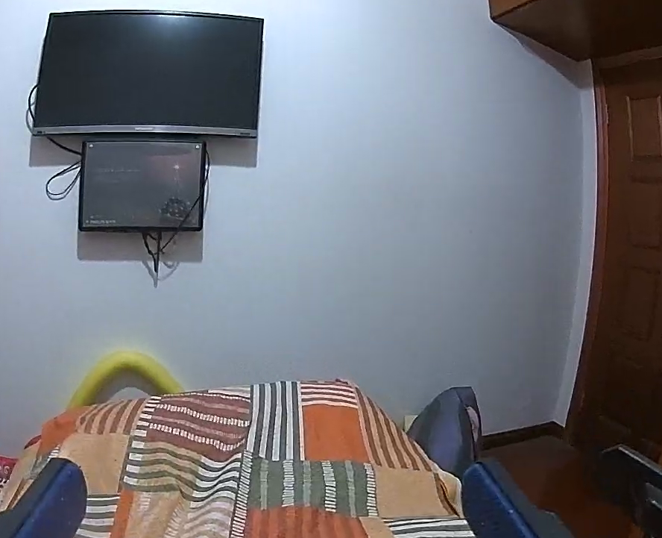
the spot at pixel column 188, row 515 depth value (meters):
0.55
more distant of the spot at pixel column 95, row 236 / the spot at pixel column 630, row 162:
spot at pixel column 630, row 162
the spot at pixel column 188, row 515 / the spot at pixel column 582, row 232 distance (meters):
2.29
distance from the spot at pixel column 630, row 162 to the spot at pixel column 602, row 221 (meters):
0.35
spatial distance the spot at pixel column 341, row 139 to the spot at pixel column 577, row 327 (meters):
1.57
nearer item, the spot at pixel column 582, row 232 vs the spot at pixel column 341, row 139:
spot at pixel column 341, row 139
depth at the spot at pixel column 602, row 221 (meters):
2.05
